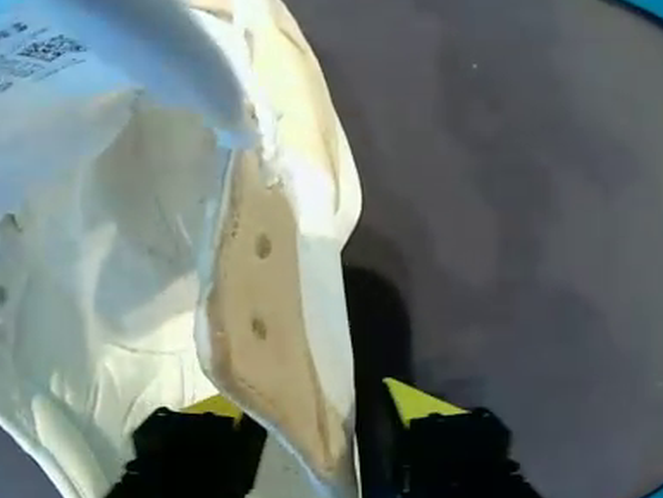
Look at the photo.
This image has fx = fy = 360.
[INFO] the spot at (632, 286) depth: 159 mm
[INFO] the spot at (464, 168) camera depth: 167 mm
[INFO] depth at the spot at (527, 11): 182 mm
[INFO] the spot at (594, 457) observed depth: 147 mm
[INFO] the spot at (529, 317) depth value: 158 mm
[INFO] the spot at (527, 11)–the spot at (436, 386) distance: 243 mm
